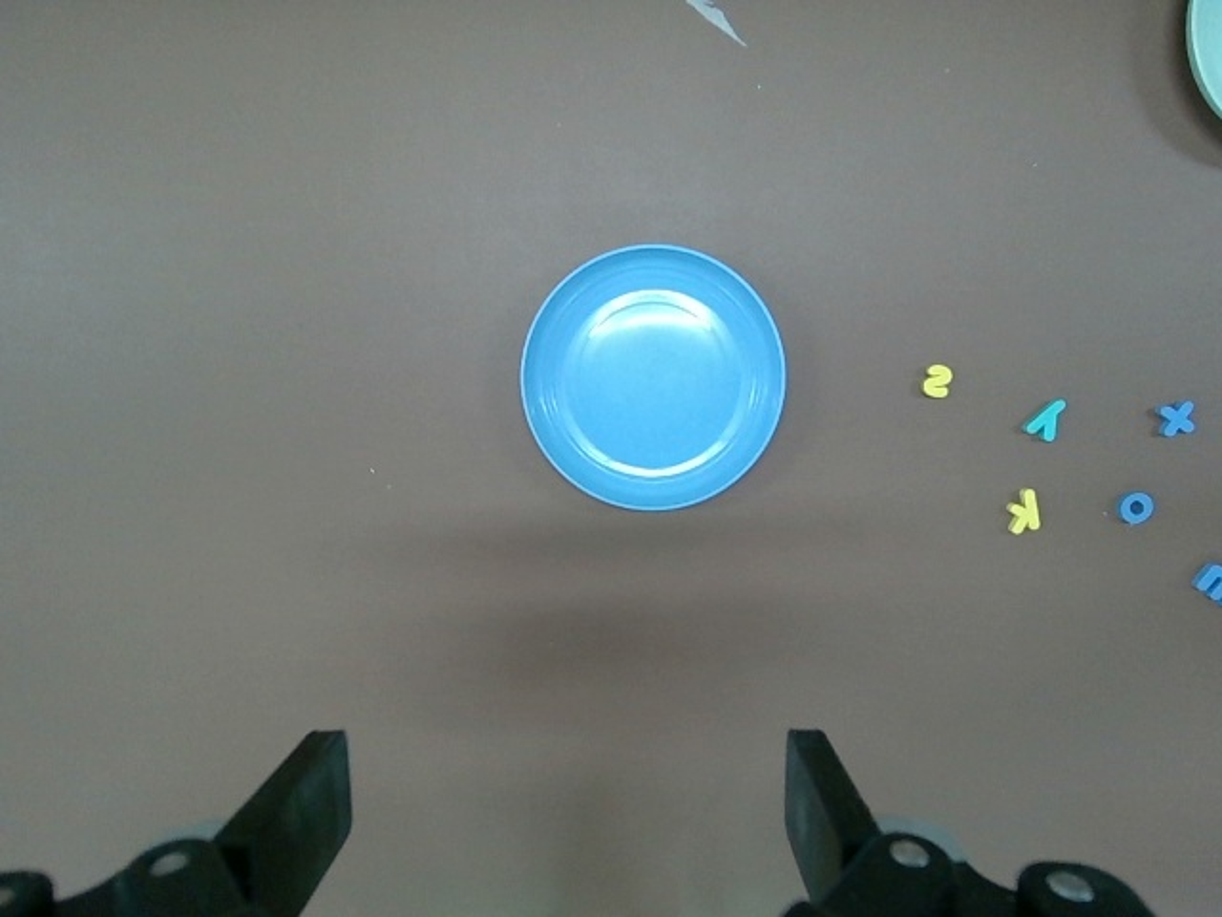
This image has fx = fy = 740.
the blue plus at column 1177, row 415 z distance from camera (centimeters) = 56.5
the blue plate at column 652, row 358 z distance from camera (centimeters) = 56.8
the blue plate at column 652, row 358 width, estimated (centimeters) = 19.6
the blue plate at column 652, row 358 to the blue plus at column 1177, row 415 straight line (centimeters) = 40.7
